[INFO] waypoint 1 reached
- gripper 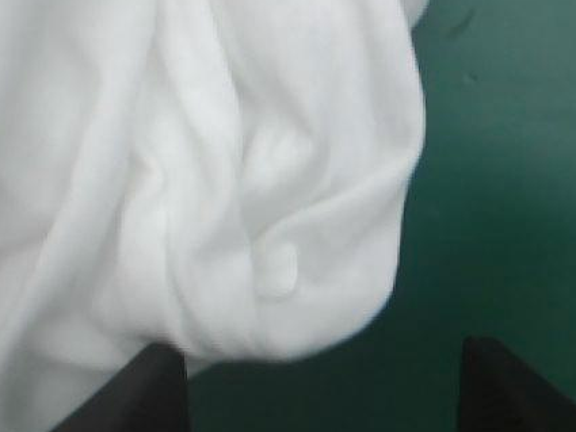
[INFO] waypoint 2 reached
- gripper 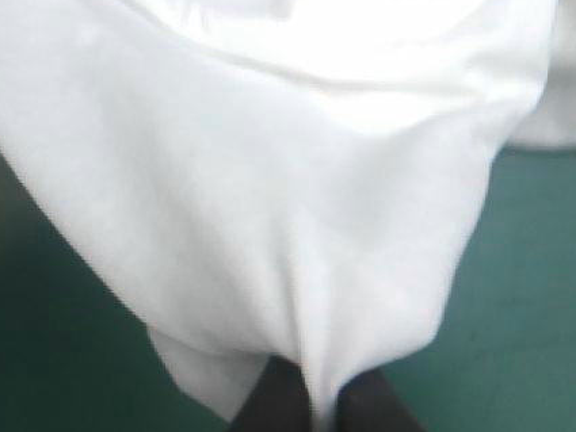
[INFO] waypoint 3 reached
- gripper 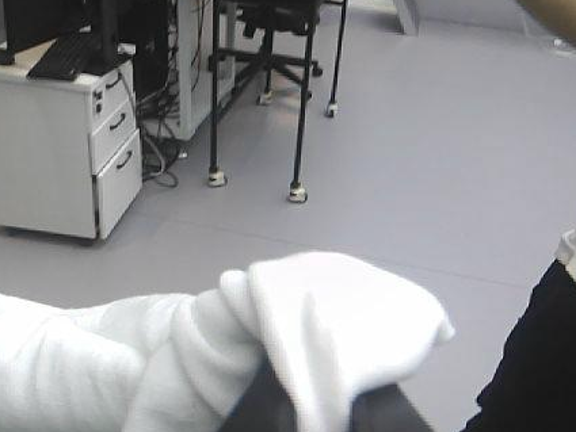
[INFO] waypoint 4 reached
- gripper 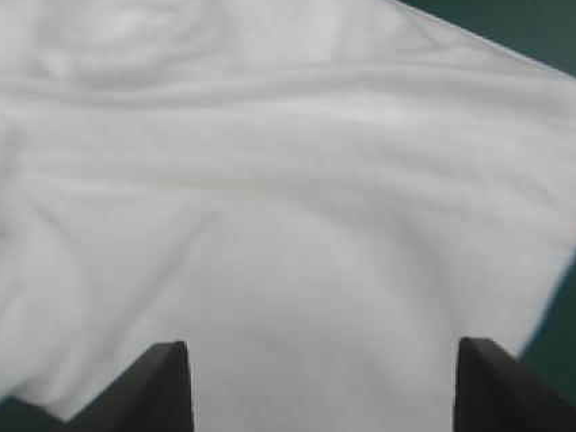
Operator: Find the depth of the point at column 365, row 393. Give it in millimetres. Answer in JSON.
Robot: {"estimate_mm": 215}
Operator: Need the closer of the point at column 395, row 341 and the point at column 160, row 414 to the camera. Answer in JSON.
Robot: {"estimate": "point at column 160, row 414"}
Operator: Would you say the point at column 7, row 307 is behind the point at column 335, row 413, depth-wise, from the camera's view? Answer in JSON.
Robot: {"estimate": true}
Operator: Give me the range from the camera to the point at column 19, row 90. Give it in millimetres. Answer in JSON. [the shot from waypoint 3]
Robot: {"estimate_mm": 2051}
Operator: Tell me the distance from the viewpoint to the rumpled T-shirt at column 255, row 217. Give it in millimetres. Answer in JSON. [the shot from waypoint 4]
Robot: {"estimate_mm": 229}
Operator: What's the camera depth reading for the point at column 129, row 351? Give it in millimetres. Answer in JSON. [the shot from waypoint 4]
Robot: {"estimate_mm": 245}
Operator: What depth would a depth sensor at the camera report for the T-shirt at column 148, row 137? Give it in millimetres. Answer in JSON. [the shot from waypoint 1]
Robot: {"estimate_mm": 114}
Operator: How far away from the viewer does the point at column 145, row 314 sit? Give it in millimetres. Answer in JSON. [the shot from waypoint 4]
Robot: {"estimate_mm": 242}
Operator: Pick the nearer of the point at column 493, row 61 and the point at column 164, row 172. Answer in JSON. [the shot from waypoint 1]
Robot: {"estimate": "point at column 164, row 172"}
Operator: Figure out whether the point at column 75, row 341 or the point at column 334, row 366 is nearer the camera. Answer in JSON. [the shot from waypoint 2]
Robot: {"estimate": "point at column 334, row 366"}
